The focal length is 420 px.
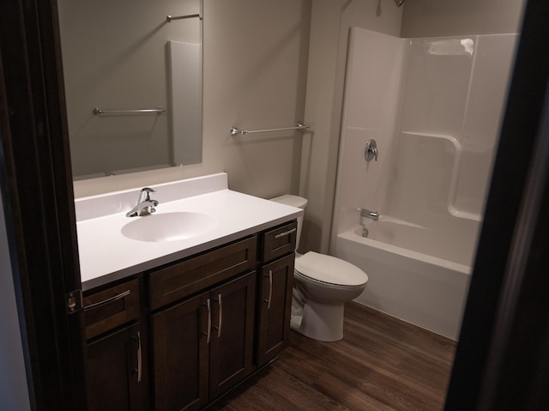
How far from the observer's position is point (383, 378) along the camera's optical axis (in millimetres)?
2195

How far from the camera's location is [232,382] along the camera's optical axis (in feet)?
6.30

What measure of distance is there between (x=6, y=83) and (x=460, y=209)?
3046mm

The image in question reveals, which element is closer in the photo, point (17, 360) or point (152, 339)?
point (17, 360)

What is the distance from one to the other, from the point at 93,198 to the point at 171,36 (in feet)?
2.70

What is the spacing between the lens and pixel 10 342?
40.2 inches

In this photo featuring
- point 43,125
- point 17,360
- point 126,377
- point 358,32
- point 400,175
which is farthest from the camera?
point 400,175

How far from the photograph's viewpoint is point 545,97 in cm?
28

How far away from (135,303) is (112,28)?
3.67ft

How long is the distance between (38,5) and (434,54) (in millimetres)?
2900

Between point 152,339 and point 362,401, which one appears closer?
point 152,339

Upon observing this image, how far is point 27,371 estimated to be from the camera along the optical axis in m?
0.95

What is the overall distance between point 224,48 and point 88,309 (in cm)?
147

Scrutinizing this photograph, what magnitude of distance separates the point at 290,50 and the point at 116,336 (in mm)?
1912

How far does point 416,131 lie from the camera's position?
3279mm

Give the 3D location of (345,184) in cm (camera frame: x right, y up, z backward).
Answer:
(49, 14, -292)

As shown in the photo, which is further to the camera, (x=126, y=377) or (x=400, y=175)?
(x=400, y=175)

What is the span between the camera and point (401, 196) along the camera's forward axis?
3.43m

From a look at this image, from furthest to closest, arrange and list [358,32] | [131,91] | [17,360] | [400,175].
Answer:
[400,175], [358,32], [131,91], [17,360]

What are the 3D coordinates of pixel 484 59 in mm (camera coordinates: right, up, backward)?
(1435, 997, -2873)

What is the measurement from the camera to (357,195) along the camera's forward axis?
310cm

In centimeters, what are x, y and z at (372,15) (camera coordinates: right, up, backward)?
(66, 128, -283)

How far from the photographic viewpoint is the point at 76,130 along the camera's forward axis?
5.53 ft
